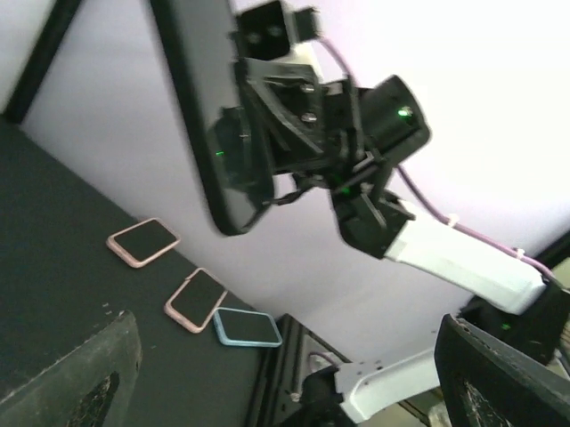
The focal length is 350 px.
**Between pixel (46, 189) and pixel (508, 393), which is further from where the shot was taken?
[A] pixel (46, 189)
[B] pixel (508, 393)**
[A] pixel (46, 189)

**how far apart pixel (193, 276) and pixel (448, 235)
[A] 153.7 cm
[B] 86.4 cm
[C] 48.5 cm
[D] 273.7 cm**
[C] 48.5 cm

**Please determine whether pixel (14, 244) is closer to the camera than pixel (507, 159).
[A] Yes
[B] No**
[A] Yes

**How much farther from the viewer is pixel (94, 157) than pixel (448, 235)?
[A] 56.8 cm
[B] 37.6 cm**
[B] 37.6 cm

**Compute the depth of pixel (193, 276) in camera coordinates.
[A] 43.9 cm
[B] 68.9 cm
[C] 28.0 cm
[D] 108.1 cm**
[B] 68.9 cm

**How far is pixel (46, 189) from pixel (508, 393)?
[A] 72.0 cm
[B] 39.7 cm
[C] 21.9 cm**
[A] 72.0 cm

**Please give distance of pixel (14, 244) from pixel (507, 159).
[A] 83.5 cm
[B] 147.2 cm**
[A] 83.5 cm

